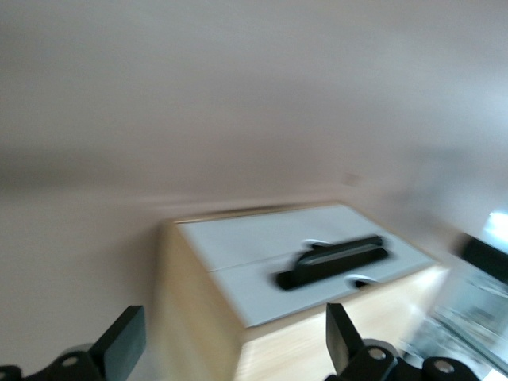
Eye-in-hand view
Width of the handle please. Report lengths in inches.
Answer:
1.4
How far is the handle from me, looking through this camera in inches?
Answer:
14.0
